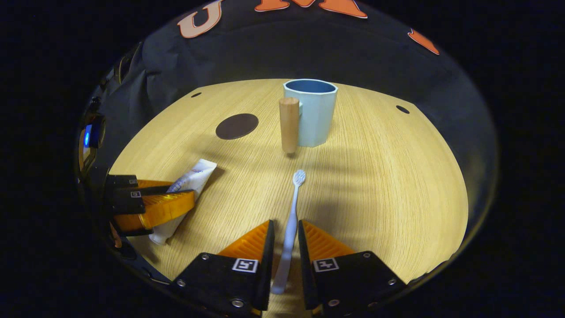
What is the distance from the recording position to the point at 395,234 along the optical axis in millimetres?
143

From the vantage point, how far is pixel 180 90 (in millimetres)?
533

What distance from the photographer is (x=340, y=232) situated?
0.161 meters

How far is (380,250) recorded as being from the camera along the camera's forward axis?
136mm
